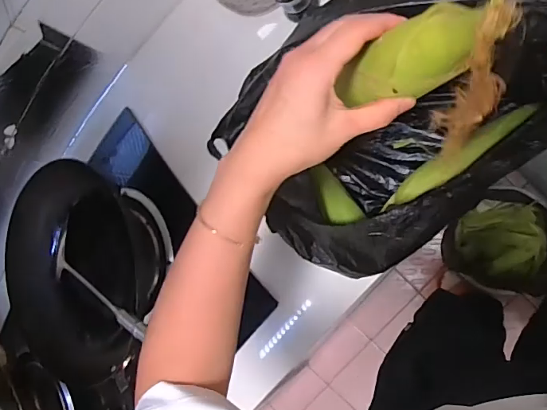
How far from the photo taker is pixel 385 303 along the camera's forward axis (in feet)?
4.384

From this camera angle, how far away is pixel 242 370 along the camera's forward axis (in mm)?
1535

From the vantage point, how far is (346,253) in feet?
1.880

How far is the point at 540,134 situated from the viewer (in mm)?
415

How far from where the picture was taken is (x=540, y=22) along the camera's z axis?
0.392 metres

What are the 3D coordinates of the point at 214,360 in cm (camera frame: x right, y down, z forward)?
(-5.3, 11.6, 36.7)

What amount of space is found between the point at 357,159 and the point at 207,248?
332mm

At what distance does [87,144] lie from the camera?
86.7 centimetres

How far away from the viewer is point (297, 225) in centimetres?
57.1

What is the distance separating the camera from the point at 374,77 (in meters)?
0.326

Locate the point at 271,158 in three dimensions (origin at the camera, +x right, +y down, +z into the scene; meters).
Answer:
(-0.002, -0.030, 0.326)

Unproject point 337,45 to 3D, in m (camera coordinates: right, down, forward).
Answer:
(0.037, -0.103, 0.305)

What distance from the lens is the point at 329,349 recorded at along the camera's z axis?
139.9cm
